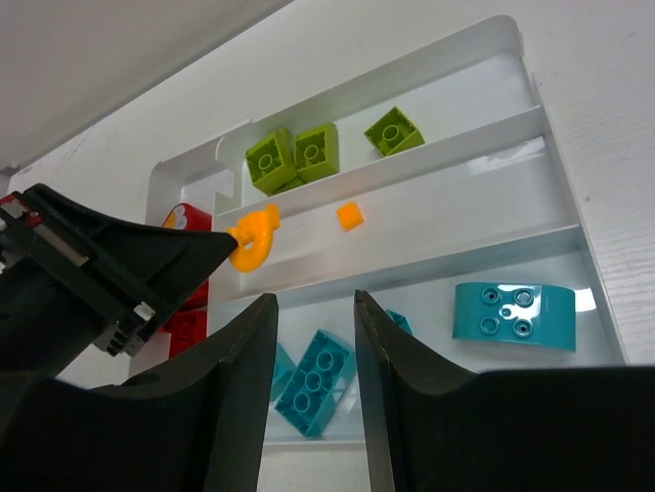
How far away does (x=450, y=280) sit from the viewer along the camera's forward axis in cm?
26.8

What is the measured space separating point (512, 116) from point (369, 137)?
10.1 cm

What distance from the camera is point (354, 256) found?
310mm

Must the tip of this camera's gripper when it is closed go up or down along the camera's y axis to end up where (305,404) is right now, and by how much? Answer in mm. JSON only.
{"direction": "down", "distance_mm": 87}

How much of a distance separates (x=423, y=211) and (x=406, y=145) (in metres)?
0.050

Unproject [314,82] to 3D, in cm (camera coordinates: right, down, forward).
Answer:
(-1.4, -16.3, 39.4)

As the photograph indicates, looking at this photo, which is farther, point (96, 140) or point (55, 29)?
point (96, 140)

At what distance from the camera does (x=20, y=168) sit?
715mm

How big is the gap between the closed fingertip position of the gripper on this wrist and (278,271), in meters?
0.196

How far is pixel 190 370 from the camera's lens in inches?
3.12

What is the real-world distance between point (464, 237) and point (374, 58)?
195mm

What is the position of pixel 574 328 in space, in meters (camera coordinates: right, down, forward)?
(0.126, 0.041, 0.206)

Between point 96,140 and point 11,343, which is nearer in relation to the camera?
point 11,343

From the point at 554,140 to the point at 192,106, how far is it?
0.406 meters

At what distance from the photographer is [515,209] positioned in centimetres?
26.2

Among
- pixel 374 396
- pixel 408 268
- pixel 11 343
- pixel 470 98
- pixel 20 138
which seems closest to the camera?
pixel 374 396

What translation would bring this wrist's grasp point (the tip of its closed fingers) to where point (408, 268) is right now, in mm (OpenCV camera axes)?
(57, -7, 115)

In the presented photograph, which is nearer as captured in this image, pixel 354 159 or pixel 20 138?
pixel 354 159

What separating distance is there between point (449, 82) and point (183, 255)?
0.237m

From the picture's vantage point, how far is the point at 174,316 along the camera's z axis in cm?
35.7

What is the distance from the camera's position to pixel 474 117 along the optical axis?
29.6cm

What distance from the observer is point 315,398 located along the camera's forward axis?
272mm

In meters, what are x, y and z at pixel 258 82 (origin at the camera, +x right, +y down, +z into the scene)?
(-0.077, -0.181, 0.438)

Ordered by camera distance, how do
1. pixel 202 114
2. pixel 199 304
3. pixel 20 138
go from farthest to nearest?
pixel 20 138, pixel 202 114, pixel 199 304

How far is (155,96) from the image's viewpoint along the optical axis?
540mm

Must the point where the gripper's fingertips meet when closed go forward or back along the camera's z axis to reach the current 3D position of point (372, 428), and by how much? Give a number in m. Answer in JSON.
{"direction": "back", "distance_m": 0.065}

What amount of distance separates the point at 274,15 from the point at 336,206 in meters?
0.275
